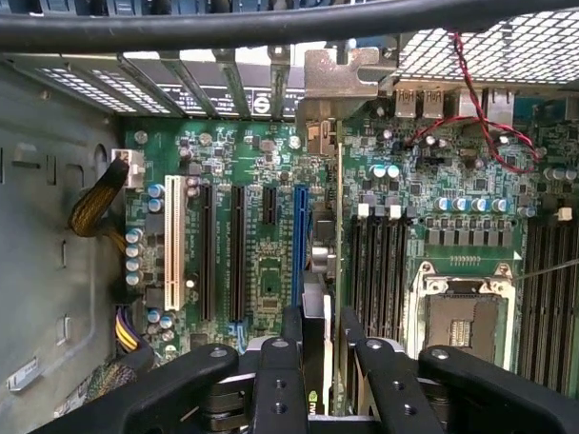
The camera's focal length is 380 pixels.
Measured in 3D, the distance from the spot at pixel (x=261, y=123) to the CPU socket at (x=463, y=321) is 0.196 m.
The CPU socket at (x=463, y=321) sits 0.261 m from the camera.
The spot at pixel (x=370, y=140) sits 0.251 m from the camera.
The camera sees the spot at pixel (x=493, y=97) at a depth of 0.222 m.
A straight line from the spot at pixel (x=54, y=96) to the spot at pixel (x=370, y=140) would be 0.182 m long.
